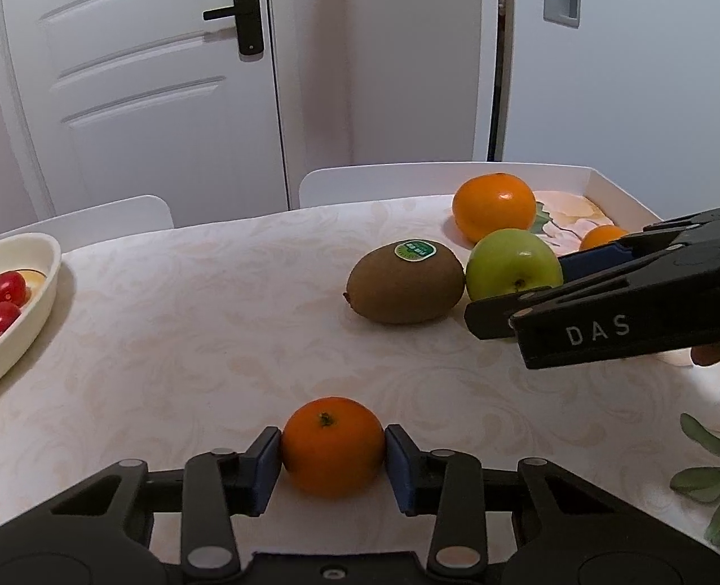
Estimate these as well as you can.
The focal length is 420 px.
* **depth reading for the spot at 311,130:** 44.8 inches
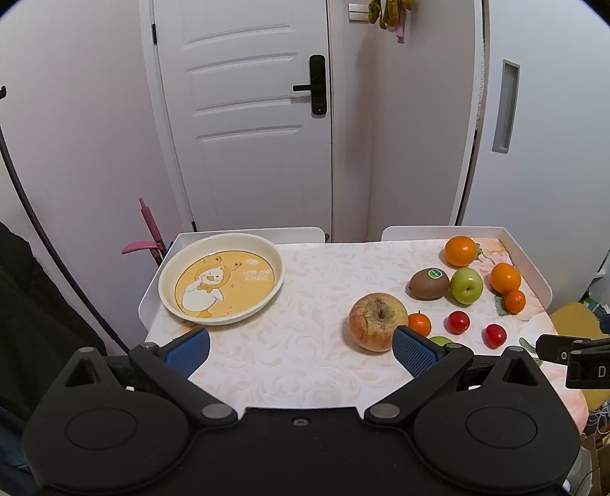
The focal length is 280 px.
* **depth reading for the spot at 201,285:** 17.5 inches
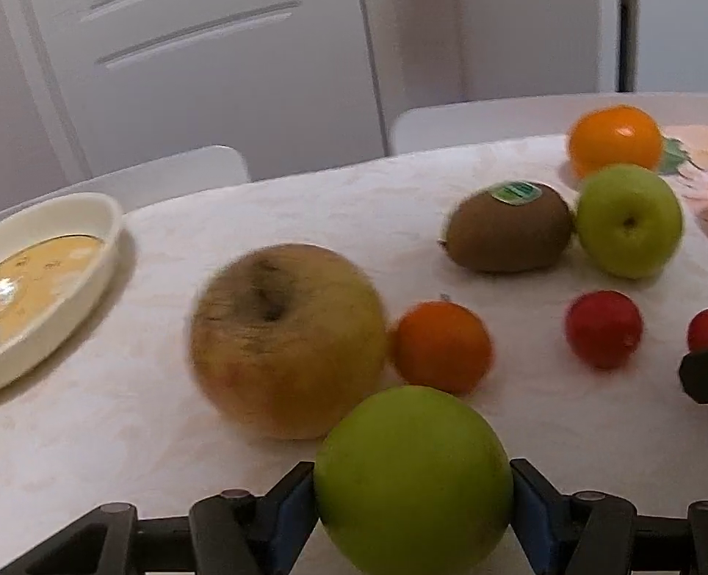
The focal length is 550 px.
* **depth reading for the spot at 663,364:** 7.9 inches
